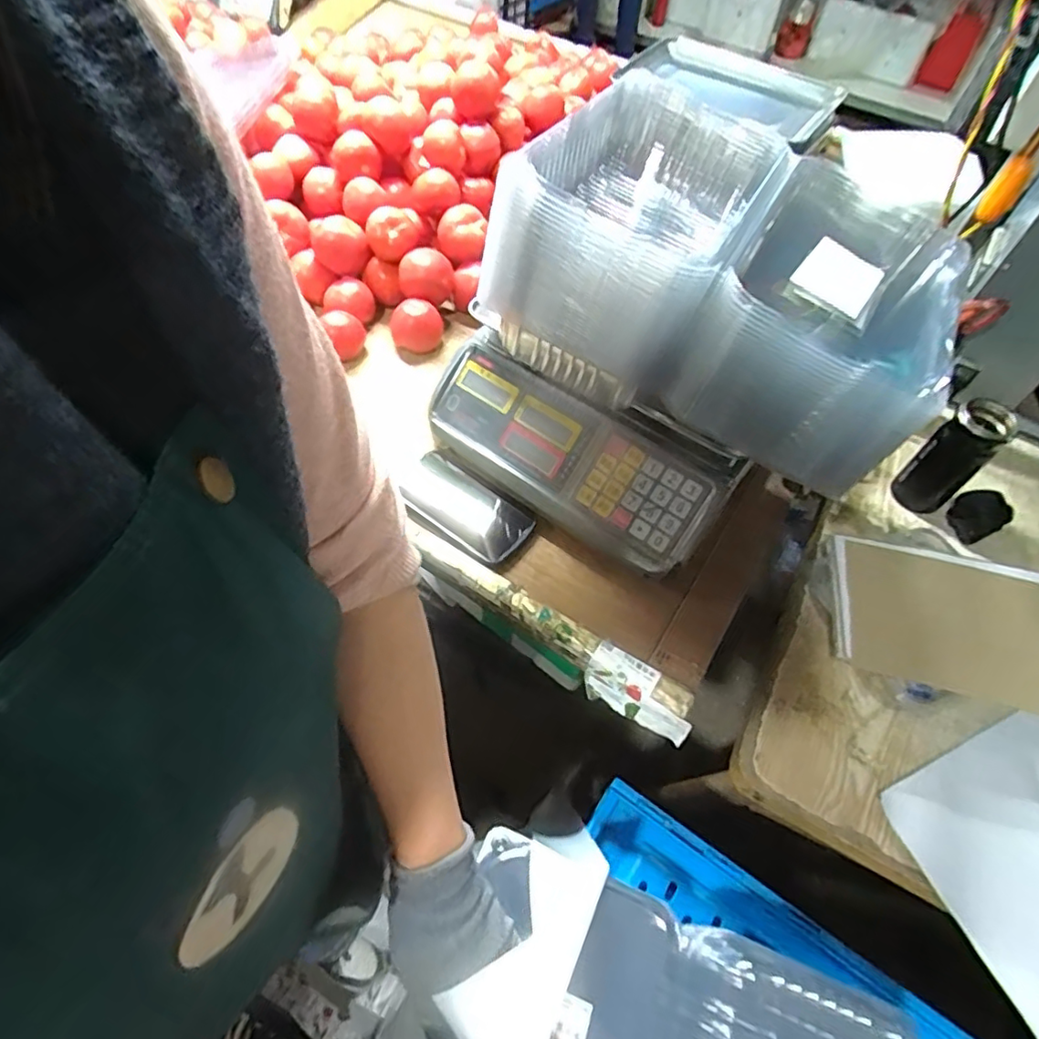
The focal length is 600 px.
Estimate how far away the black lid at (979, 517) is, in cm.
72.0
